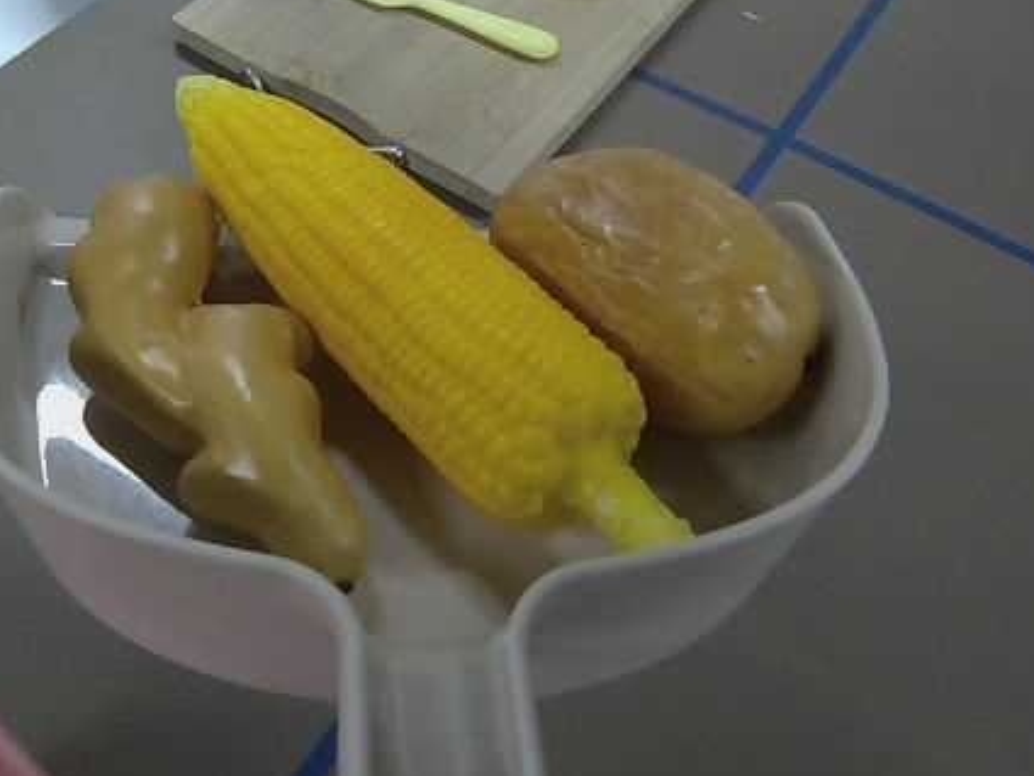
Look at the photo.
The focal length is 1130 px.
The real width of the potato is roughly 2 in.
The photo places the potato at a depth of 10 in.
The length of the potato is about 3 in.
